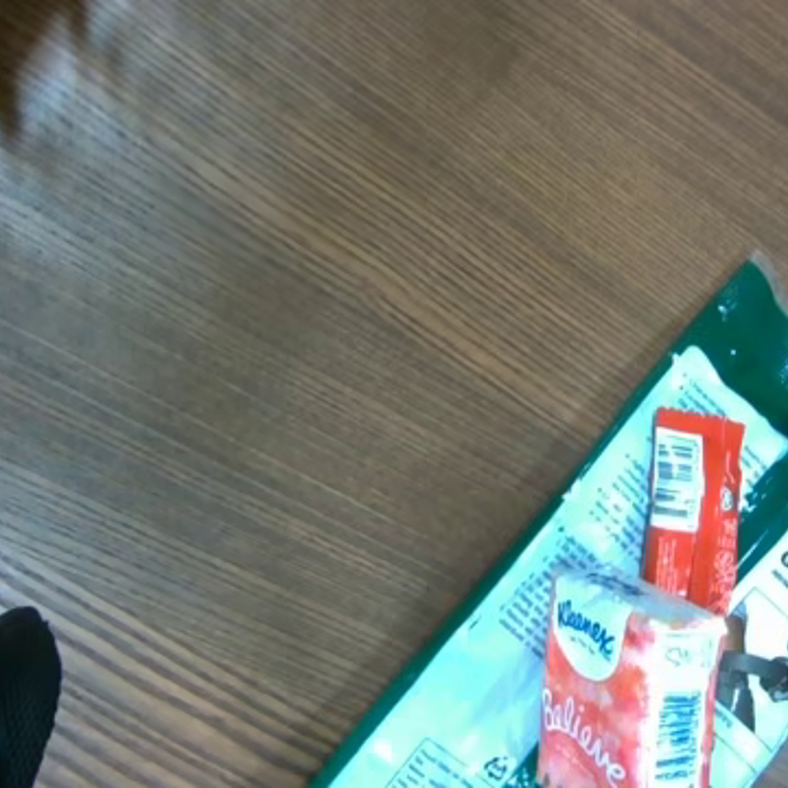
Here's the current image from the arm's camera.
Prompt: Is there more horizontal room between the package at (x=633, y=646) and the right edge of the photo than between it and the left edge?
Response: No.

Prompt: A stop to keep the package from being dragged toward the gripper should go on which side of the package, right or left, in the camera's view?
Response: Left.

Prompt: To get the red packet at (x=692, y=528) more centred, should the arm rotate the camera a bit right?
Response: Yes.

